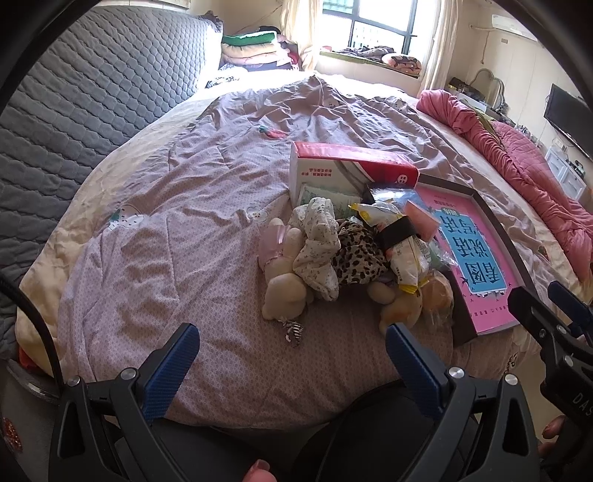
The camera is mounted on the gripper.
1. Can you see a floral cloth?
Yes.
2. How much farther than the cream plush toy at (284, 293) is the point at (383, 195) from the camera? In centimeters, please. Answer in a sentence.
The depth of the point at (383, 195) minus the depth of the cream plush toy at (284, 293) comes out to 7.1 centimeters.
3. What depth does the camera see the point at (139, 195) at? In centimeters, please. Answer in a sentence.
Measured from the camera, the point at (139, 195) is 28.7 centimeters away.
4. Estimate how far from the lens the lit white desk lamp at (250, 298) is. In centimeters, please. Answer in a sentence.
I'd need a view that shows the lit white desk lamp, and this one doesn't.
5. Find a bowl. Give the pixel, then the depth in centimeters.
I can't tell, because I don't see any bowl.
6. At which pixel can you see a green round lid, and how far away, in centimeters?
No green round lid in view, so I can't say.
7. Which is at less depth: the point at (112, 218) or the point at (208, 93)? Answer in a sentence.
Comparing the point at (112, 218) and the point at (208, 93), the smaller distance from the camera belongs to the point at (112, 218).
